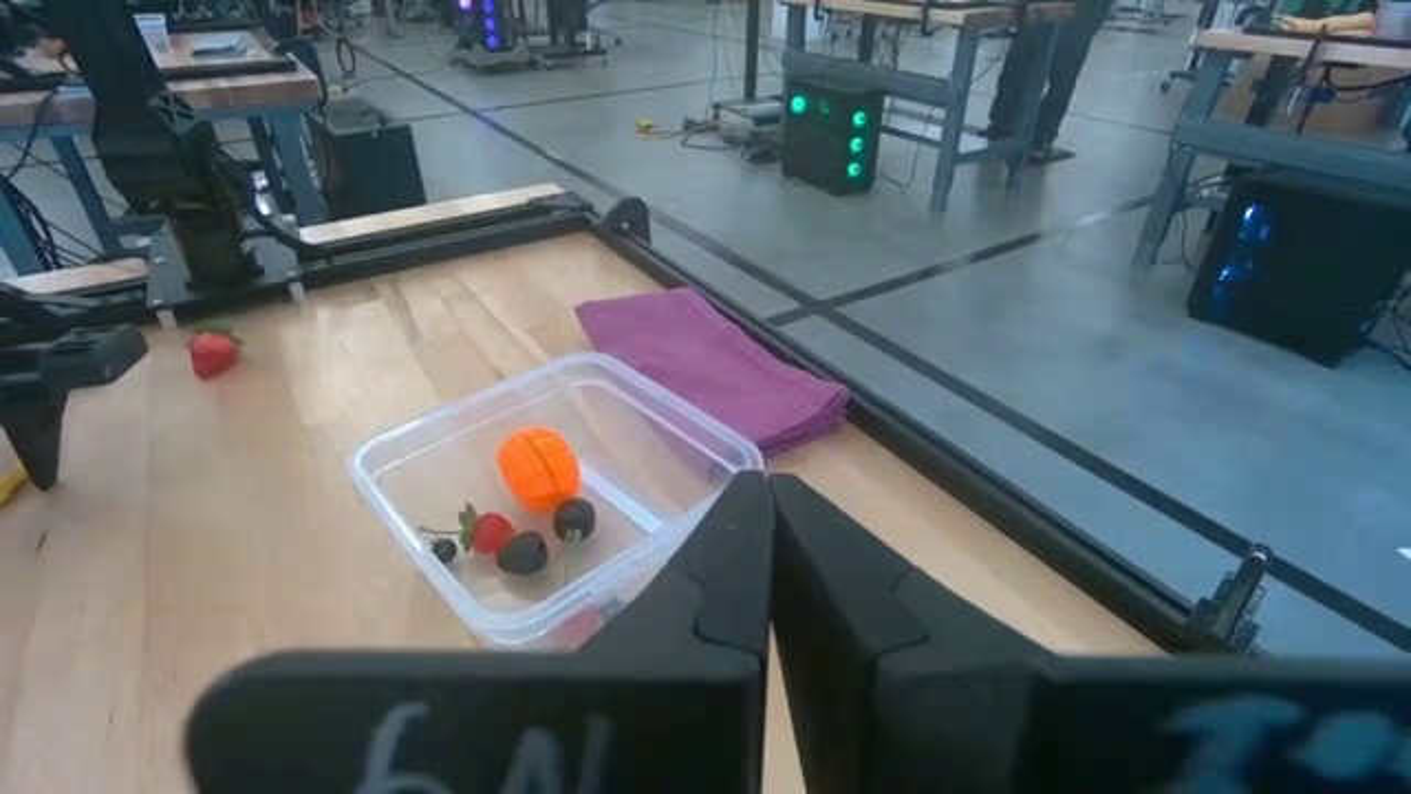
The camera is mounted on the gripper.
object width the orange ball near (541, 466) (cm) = 4.1
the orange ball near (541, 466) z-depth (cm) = 41.1
